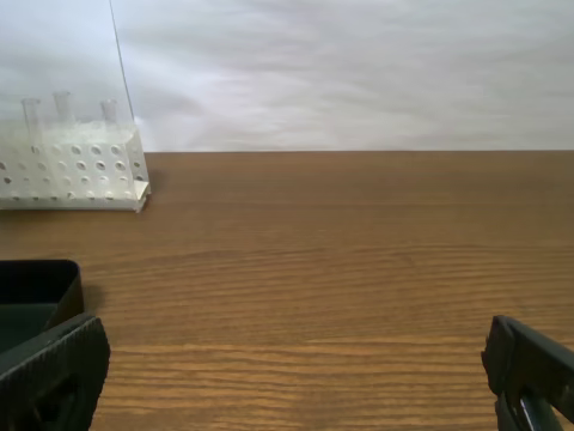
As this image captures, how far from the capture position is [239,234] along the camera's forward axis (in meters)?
0.437

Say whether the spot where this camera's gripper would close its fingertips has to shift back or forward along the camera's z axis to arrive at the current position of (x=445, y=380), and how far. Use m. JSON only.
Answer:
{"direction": "forward", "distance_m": 0.184}

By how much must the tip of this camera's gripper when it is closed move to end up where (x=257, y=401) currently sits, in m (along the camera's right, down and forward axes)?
(-0.023, 0.098, 0.169)

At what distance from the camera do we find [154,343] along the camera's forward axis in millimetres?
310

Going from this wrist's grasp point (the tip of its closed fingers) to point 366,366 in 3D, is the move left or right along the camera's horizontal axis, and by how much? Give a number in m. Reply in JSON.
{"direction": "right", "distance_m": 0.057}

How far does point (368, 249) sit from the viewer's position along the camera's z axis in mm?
415

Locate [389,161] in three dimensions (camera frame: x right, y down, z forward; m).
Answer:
(0.160, -0.085, 0.606)

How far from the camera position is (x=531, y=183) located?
1.799 ft

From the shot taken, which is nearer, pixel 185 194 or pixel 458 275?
pixel 458 275

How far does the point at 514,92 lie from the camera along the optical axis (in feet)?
1.948

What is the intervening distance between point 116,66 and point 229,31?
0.547 ft

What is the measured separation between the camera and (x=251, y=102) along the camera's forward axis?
1.932ft

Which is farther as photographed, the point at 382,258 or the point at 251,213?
the point at 251,213

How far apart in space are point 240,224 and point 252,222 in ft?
0.048

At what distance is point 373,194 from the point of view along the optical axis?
1.696 feet

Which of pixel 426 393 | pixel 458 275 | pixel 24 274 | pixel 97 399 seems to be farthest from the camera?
pixel 458 275

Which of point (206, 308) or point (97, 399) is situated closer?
point (97, 399)

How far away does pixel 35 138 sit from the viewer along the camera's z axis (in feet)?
1.456

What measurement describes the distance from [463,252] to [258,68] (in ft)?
1.218

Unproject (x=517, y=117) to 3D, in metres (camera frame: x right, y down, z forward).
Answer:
(0.371, -0.157, 0.617)

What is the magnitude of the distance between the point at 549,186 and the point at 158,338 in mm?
546

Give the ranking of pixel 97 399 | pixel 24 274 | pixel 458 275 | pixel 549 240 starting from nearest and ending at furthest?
pixel 97 399, pixel 24 274, pixel 458 275, pixel 549 240

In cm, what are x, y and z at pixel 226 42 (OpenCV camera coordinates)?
(-8.3, -23.9, 54.3)

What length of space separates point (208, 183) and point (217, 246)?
0.476ft

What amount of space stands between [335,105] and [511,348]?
1.815 ft

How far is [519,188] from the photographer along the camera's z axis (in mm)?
534

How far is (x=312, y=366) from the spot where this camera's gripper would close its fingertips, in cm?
21.2
